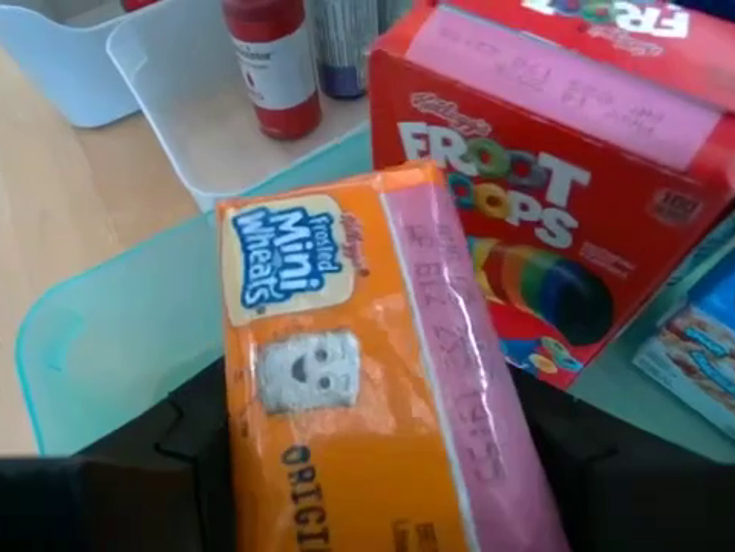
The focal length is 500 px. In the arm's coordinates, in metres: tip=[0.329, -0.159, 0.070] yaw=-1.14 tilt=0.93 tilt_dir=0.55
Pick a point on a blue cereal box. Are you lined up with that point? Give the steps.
Blue cereal box: at (728, 338)
Going straight down, the gripper lands at: (359, 357)
Gap right in the picture ~ 0.101 m
Gap up in the picture ~ 0.015 m
Picture right, in the arm's axes = (cos(yaw), sin(yaw)) = (cos(-1.14), sin(-1.14)) = (0.418, -0.909)
Picture up, in the arm's axes = (-sin(yaw), cos(yaw)) = (0.909, 0.418)
Move = gap right * picture right + gap up * picture up = 0.101 * (0.418, -0.909) + 0.015 * (0.909, 0.418) = (0.056, -0.086) m
New position = tip + move = (0.329, -0.159) + (0.056, -0.086) = (0.385, -0.245) m
Length of the move = sqrt(0.056**2 + (-0.086)**2) = 0.103 m
Lined up (within 0.02 m)? 0.103 >= 0.02, so no
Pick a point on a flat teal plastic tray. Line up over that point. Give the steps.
Flat teal plastic tray: at (86, 331)
Going straight down, the gripper lands at: (359, 357)
Gap right in the picture ~ -0.087 m
Gap up in the picture ~ 0.024 m
Picture right, in the arm's axes = (cos(yaw), sin(yaw)) = (cos(-1.14), sin(-1.14)) = (0.418, -0.909)
Picture up, in the arm's axes = (-sin(yaw), cos(yaw)) = (0.909, 0.418)
Move = gap right * picture right + gap up * picture up = -0.087 * (0.418, -0.909) + 0.024 * (0.909, 0.418) = (-0.015, 0.089) m
New position = tip + move = (0.329, -0.159) + (-0.015, 0.089) = (0.314, -0.070) m
Length of the move = sqrt((-0.015)**2 + 0.089**2) = 0.090 m
Already lined up (within 0.02 m)? 0.090 >= 0.02, so no
